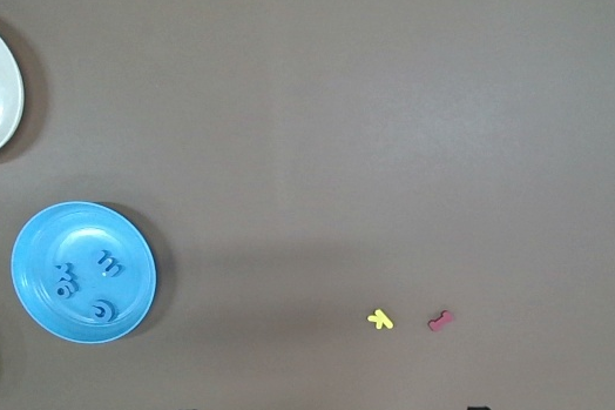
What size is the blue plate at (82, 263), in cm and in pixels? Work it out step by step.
Actual span ~ 19.1 cm
Opposite edges: (12, 273), (155, 273)
Span in pixels = 155 - 12 = 143 px
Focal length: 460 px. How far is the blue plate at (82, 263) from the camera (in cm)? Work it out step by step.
Distance from the camera = focal length * actual span / span in pixels = 460 * 19.1 / 143 = 61.4 cm
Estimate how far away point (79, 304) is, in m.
0.639
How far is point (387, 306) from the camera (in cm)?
64.2
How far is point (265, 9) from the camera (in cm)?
57.9
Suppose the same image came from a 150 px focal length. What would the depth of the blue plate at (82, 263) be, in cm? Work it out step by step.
Distance from the camera = focal length * actual span / span in pixels = 150 * 19.1 / 143 = 20.0 cm
